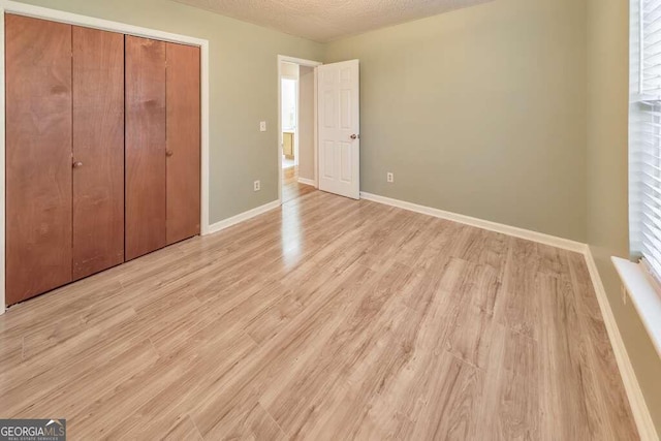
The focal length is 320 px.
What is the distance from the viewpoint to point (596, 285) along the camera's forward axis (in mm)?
2334

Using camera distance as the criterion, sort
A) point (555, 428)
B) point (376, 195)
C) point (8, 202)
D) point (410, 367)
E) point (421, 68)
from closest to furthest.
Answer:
point (555, 428)
point (410, 367)
point (8, 202)
point (421, 68)
point (376, 195)

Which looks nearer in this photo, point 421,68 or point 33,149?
point 33,149

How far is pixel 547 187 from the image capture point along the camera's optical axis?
10.4 feet

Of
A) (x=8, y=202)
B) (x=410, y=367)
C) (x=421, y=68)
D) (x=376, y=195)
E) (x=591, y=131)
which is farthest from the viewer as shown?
(x=376, y=195)

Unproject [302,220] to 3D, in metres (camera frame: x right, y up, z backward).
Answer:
(-0.36, 0.00, -4.02)

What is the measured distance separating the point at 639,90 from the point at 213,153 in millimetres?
3418

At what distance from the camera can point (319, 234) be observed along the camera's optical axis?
352cm

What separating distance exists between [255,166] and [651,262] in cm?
371

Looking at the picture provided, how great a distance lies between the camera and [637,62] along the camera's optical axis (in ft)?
4.97

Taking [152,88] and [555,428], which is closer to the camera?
[555,428]

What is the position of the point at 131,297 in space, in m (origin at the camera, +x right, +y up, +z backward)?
(-1.43, -0.56, -2.29)

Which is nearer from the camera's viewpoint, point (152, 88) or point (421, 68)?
point (152, 88)

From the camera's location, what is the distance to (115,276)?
263 cm

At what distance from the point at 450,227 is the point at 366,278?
5.50 feet

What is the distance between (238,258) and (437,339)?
1.87m

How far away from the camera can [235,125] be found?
374 cm

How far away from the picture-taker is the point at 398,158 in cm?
441

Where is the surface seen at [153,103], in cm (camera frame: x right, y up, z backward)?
(-161, 106, -289)

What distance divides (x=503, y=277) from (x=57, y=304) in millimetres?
3305

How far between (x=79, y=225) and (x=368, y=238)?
2557 millimetres

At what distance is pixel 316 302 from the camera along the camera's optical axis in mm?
2217

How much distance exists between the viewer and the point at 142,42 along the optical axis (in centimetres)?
275
